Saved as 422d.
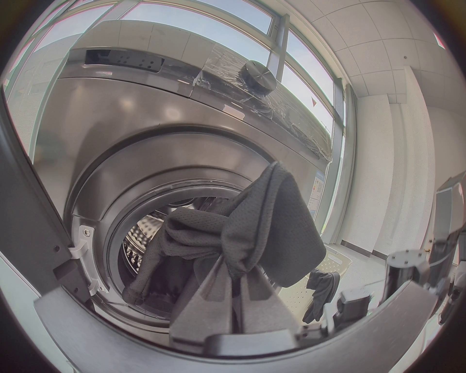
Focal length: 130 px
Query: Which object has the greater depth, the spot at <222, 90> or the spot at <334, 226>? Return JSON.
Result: {"estimate": "spot at <334, 226>"}
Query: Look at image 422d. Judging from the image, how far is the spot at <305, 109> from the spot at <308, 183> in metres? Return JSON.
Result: {"estimate_m": 0.170}
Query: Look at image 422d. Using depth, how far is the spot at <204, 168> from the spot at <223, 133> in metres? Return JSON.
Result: {"estimate_m": 0.053}
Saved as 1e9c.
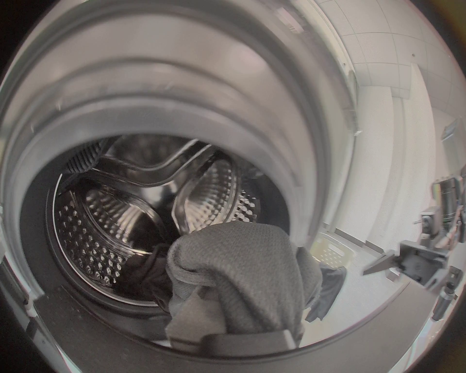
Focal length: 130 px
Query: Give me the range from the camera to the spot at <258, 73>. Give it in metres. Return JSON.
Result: {"estimate_m": 0.064}
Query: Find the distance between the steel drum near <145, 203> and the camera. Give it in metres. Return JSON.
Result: {"estimate_m": 0.297}
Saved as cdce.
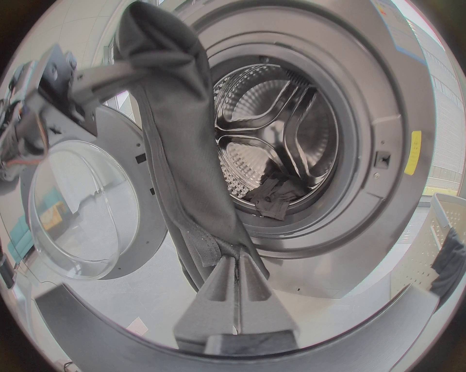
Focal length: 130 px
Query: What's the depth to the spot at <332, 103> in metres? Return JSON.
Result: {"estimate_m": 0.100}
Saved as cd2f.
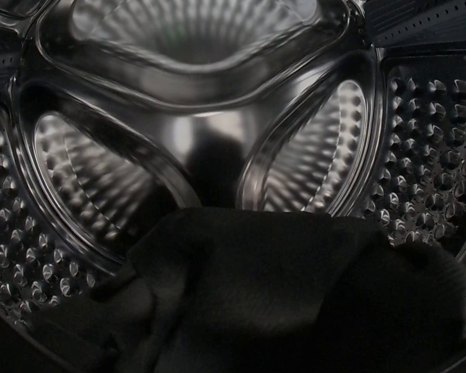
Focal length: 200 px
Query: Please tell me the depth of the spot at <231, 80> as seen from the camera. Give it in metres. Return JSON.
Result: {"estimate_m": 0.169}
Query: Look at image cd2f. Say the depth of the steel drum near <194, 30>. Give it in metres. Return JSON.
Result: {"estimate_m": 0.157}
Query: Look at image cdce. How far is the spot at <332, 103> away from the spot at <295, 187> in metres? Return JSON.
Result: {"estimate_m": 0.225}
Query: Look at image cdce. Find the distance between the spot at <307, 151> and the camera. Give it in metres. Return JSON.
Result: {"estimate_m": 0.383}
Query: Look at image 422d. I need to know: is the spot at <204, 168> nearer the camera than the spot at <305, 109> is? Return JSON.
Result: {"estimate": true}
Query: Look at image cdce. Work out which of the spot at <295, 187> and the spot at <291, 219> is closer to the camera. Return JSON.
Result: {"estimate": "spot at <291, 219>"}
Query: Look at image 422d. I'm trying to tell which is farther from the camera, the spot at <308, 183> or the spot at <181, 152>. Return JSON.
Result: {"estimate": "spot at <308, 183>"}
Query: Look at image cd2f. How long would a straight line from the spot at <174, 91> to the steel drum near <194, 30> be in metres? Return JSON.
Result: {"estimate_m": 0.068}
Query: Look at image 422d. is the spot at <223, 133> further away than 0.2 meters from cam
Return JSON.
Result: {"estimate": false}
